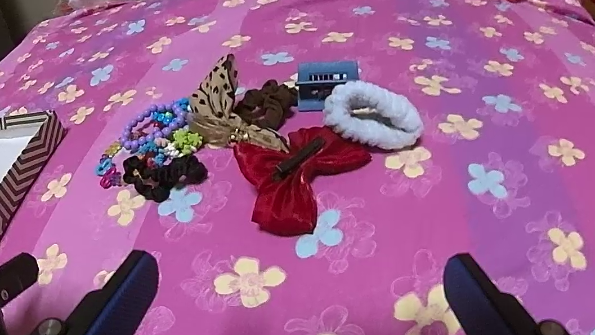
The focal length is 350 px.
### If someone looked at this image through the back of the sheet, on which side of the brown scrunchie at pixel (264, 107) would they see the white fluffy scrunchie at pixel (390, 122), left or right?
left

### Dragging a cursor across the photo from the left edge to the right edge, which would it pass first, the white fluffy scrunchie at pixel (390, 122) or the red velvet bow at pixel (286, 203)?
the red velvet bow

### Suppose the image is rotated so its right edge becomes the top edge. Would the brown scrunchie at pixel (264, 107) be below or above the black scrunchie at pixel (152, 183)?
above

